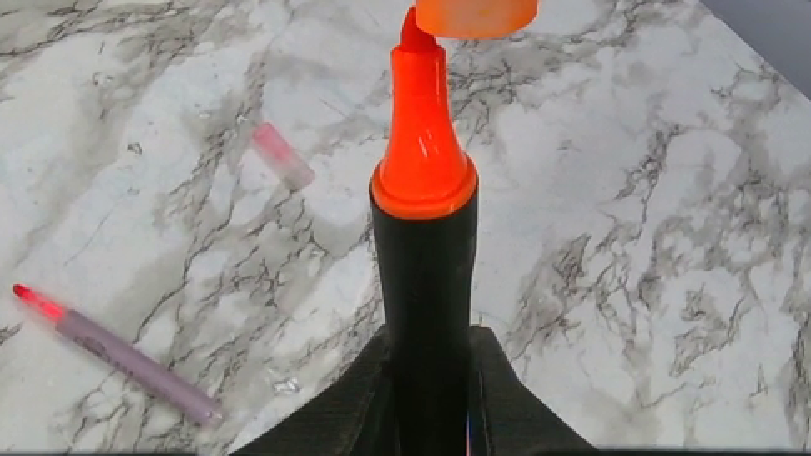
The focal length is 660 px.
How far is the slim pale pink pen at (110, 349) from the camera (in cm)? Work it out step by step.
Real span ~ 10.5 cm
Endpoints: (14, 285), (217, 420)
Span in pixels = sqrt((217 - 14)**2 + (420 - 285)**2) = 244 px
Depth = focal length * real span / span in pixels = 660 * 10.5 / 244 = 28.4 cm
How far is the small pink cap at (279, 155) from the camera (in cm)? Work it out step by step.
Real span ~ 4.2 cm
Endpoints: (256, 127), (305, 186)
Span in pixels = sqrt((305 - 256)**2 + (186 - 127)**2) = 77 px
Depth = focal length * real span / span in pixels = 660 * 4.2 / 77 = 36.0 cm
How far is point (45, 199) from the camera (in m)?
0.31
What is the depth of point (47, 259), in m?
0.30
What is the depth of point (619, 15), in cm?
53.1
